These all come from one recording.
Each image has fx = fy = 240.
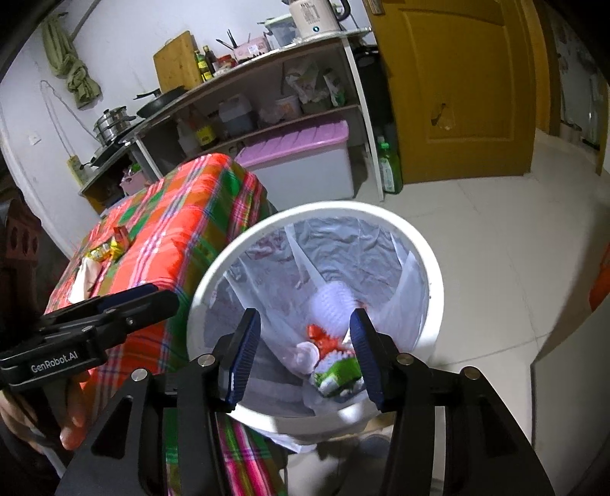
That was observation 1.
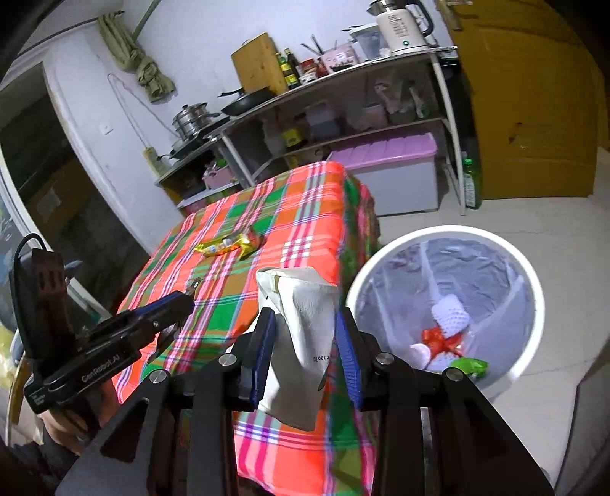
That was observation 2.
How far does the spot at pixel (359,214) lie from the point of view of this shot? 46.0 cm
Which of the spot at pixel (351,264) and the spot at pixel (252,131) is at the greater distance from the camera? the spot at pixel (252,131)
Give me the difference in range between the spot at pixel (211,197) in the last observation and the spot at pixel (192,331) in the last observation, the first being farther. 111.0 cm
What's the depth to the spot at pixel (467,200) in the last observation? 85.9 cm
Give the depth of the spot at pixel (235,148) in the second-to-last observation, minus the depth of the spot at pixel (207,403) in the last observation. 113.5 cm
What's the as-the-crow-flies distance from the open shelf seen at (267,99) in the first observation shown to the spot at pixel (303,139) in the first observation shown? 43.1 cm
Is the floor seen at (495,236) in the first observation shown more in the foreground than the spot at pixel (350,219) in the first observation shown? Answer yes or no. no
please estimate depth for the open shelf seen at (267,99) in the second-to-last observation 106.2 cm
